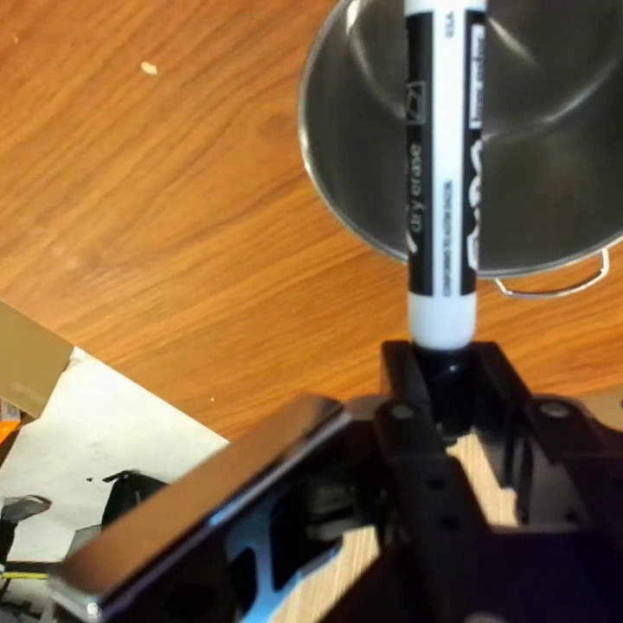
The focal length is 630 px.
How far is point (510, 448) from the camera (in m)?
0.136
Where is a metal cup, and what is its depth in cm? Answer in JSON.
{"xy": [565, 190], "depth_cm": 19.7}
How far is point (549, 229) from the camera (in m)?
0.193
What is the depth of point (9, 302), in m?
0.362
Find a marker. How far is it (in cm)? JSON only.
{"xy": [445, 156], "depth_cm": 14.2}
